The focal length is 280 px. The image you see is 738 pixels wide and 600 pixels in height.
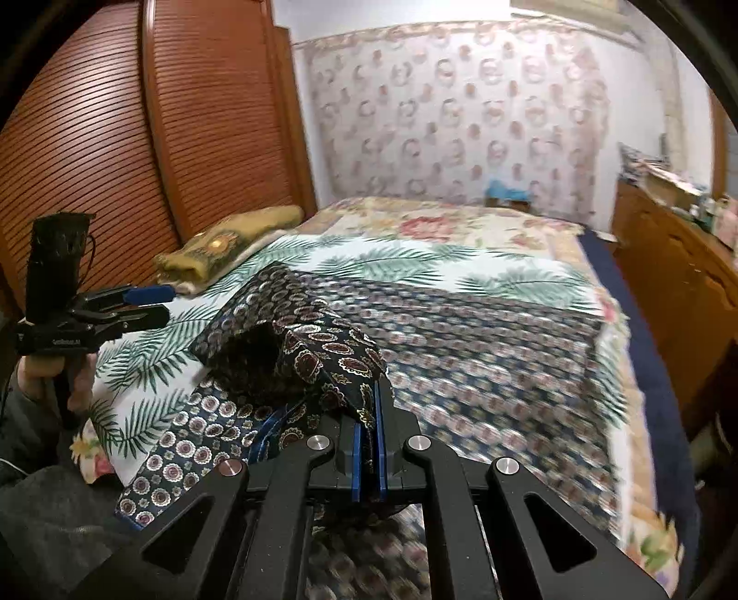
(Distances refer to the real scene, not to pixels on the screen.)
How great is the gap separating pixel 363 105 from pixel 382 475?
7.544ft

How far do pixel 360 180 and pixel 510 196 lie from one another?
3.797 feet

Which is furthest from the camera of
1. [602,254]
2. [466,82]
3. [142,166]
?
[466,82]

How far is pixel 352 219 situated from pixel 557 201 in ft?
4.84

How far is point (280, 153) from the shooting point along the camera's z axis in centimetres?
115.7

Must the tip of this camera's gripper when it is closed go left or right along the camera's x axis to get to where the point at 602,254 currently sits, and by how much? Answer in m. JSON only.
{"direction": "right", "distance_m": 1.007}

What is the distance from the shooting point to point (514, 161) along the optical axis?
5.101 feet

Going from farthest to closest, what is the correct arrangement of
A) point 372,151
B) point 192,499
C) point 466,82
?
point 372,151 > point 466,82 > point 192,499

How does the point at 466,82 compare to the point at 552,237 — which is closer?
the point at 552,237

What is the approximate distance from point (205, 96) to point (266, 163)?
0.45m

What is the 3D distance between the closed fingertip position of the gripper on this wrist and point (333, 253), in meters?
0.37

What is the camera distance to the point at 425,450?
7.5 centimetres

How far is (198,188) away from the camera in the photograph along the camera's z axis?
32.15 inches

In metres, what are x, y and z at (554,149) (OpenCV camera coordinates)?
(1.270, -1.120, 1.360)

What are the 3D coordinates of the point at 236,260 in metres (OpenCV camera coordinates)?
(-0.225, -0.097, 0.455)

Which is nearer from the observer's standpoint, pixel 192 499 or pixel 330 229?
pixel 192 499

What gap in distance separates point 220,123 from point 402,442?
1.21 metres

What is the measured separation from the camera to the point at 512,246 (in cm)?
97.3

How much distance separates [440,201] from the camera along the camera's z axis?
1.95 metres

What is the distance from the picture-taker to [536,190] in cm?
159.3

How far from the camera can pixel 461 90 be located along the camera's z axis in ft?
4.58

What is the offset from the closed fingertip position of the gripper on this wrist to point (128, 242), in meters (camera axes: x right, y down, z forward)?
(-0.737, -0.267, 0.506)

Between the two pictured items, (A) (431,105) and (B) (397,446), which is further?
(A) (431,105)

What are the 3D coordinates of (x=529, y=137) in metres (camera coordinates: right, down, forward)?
(1.101, -1.199, 1.403)

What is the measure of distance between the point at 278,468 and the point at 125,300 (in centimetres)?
25.2

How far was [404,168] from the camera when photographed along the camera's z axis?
1.91 metres

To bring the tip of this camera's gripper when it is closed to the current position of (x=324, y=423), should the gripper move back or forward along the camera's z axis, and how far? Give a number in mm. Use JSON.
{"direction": "back", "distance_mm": 35}
